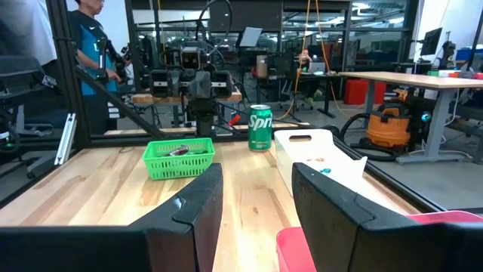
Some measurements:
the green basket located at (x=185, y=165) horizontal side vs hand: left
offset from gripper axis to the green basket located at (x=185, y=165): 13 centimeters left, 19 centimeters down
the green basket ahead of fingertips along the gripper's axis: 37 centimeters
